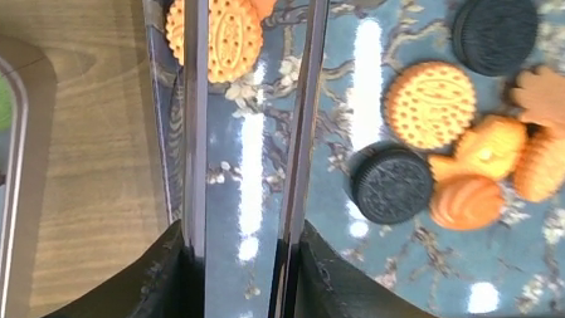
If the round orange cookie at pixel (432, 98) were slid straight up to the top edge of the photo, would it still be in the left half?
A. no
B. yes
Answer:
A
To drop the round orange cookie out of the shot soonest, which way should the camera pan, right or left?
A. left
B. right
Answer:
A
